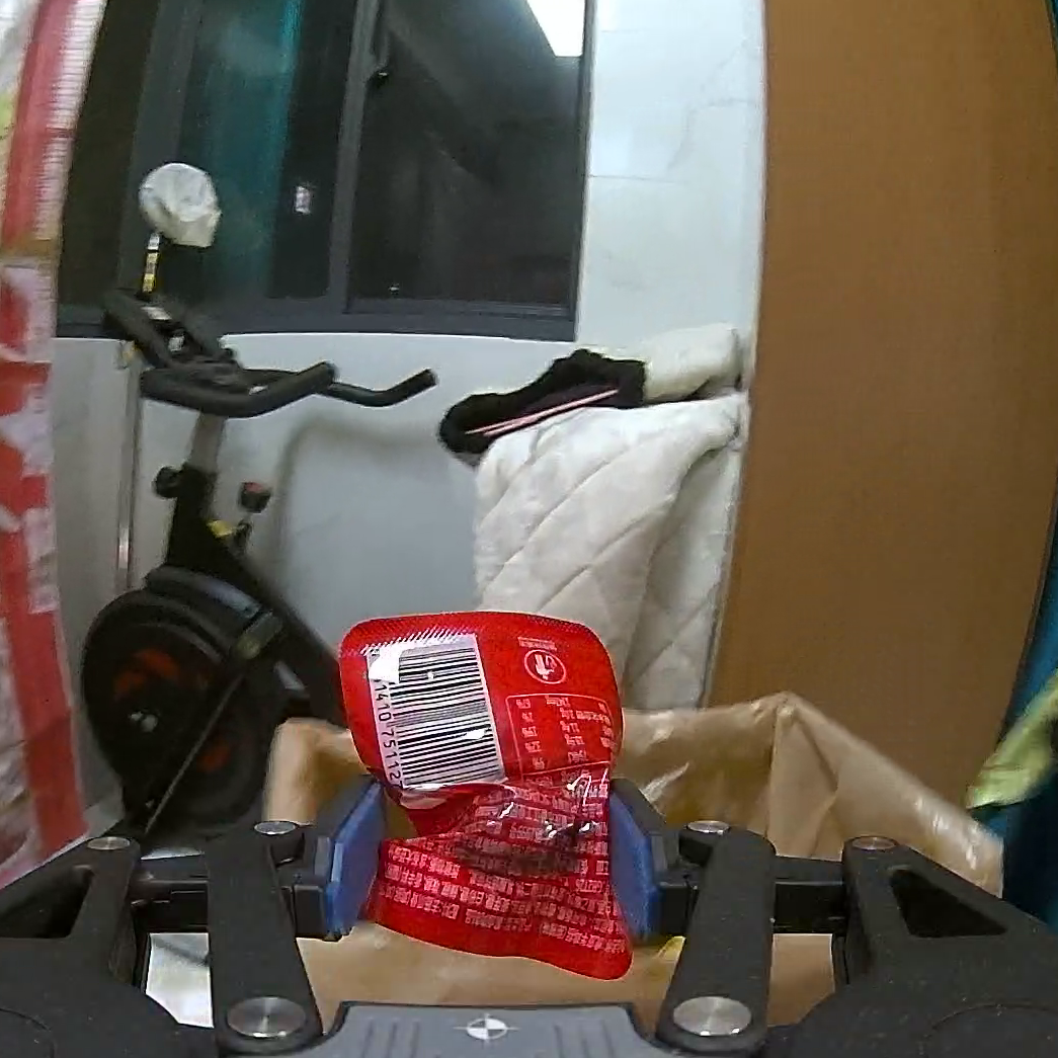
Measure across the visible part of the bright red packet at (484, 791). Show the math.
True size ≈ 6.4 cm
Endpoints: (477, 613), (491, 953)
Size in the image = √((491 − 477)² + (953 − 613)²) = 340 px
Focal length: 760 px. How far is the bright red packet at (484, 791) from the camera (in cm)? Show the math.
Depth = focal length × true size ÷ size in the image = 760 × 6.4 ÷ 340 = 14.3 cm
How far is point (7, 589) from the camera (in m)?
0.88
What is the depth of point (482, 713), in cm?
13.6
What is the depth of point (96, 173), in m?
1.40
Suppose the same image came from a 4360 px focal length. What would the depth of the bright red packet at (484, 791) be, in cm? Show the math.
Depth = focal length × true size ÷ size in the image = 4360 × 6.4 ÷ 340 = 82.1 cm
